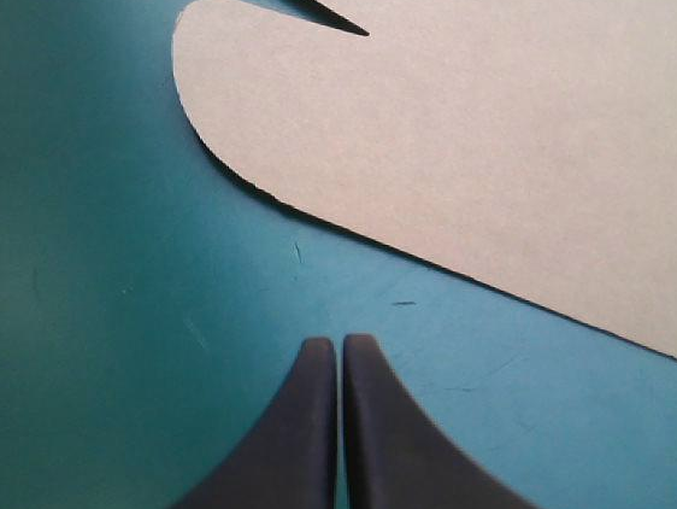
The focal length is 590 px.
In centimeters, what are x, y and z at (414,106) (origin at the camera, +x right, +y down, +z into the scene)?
(3.8, -7.3, 29.0)

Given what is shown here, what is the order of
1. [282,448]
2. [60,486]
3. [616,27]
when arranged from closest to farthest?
[282,448]
[60,486]
[616,27]

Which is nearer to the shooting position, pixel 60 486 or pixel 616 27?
pixel 60 486

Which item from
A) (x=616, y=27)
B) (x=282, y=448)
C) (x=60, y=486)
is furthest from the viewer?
(x=616, y=27)

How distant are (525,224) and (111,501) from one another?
20.3cm

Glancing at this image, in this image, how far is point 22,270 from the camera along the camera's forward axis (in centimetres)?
27.1

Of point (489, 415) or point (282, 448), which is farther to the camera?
point (489, 415)

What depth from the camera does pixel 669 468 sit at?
22.8 centimetres

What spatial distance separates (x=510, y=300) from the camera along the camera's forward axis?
0.833ft

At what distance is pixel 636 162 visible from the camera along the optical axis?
0.272m

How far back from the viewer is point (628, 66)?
0.291 metres

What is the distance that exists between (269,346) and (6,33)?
232mm

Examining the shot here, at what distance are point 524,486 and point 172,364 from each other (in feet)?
0.478

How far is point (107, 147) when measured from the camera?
0.292 meters

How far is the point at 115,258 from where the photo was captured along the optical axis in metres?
0.271

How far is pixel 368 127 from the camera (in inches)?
11.33

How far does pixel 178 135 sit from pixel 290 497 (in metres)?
0.251

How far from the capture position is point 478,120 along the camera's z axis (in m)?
0.285

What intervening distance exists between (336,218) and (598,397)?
0.129m

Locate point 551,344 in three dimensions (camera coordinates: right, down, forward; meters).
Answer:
(0.086, 0.036, 0.246)

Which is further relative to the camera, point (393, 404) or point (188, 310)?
point (188, 310)

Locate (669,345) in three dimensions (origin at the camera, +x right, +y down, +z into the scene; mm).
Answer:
(132, 36, 243)
